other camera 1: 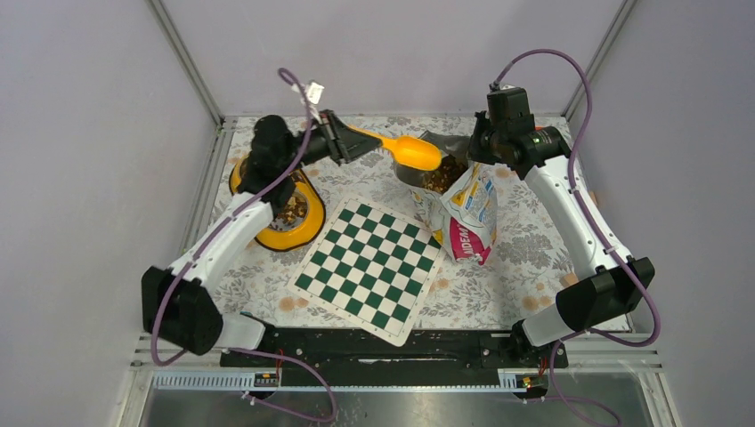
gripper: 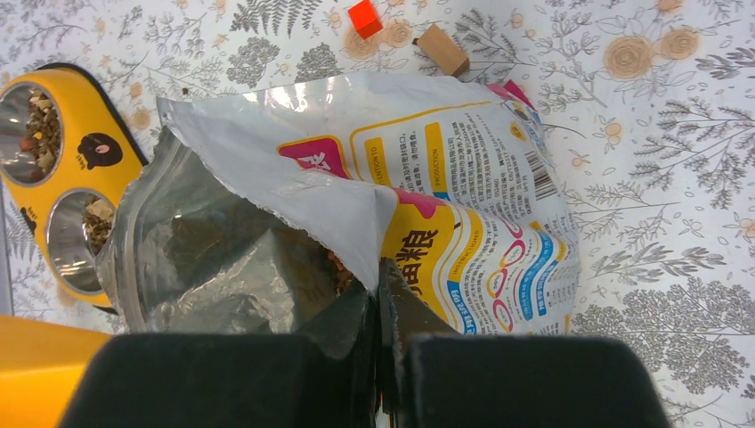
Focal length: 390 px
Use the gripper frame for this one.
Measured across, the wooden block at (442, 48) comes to 27 mm.
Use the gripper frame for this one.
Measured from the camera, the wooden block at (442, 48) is 374 mm away.
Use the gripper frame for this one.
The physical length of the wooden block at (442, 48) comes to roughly 55 mm.
